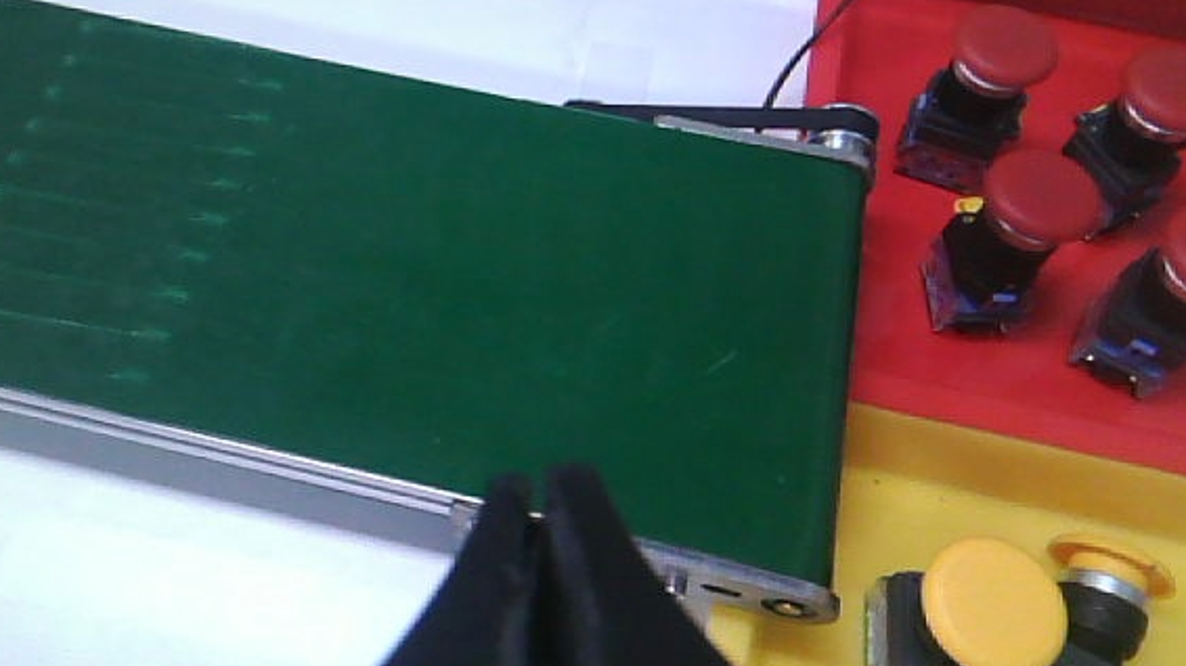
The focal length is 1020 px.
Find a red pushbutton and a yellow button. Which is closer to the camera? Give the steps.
Red pushbutton: pixel (1004, 42), depth ≈ 37.3 cm
Yellow button: pixel (994, 610), depth ≈ 27.5 cm
Comparison: 27.5 < 37.3
Closer to the camera: yellow button
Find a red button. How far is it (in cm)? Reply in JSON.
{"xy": [1166, 80], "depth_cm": 36.4}
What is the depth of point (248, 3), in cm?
49.4
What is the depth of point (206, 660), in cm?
34.3
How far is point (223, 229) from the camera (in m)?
0.344
